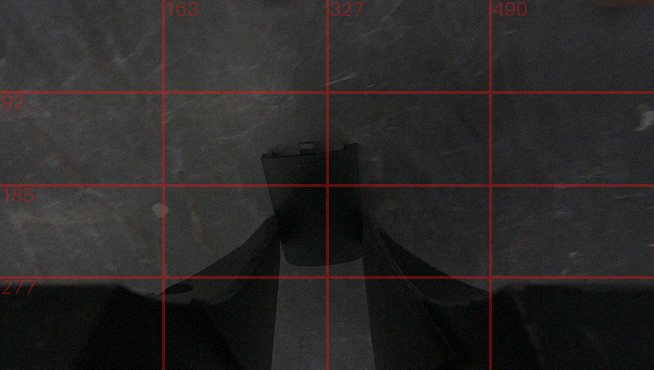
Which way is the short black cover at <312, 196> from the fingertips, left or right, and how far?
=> left by 0.004m
